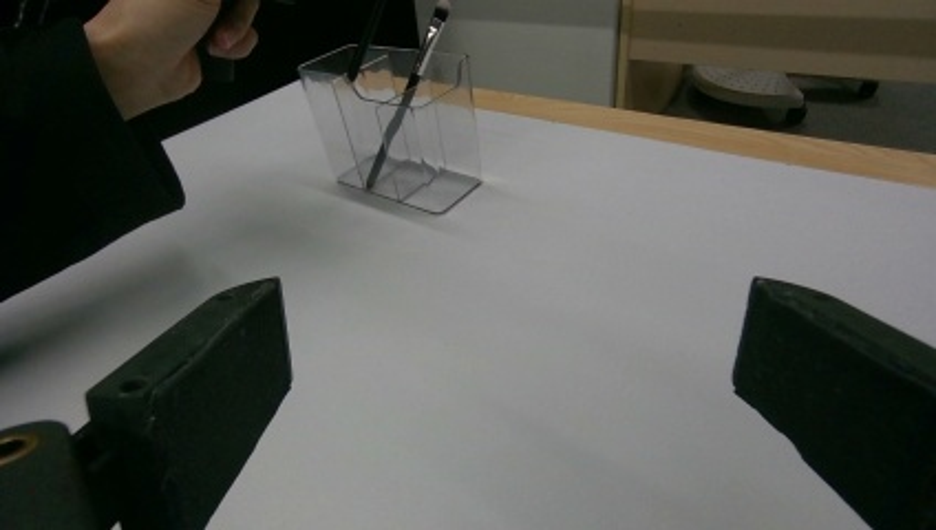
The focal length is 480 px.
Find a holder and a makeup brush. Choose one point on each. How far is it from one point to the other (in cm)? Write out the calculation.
Holder: at (427, 177), depth ~ 34.5 cm
Makeup brush: at (424, 54), depth ~ 34.9 cm
Difference across the image ~ 9.1 cm
Depth difference = 34.9 - 34.5 = 0.4 cm
Total distance = sqrt(difference across the image**2 + depth difference**2) = sqrt(9.1**2 + 0.4**2) = 9.1 cm
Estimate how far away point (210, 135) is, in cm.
56.0
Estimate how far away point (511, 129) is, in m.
0.468
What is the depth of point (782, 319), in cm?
7.9
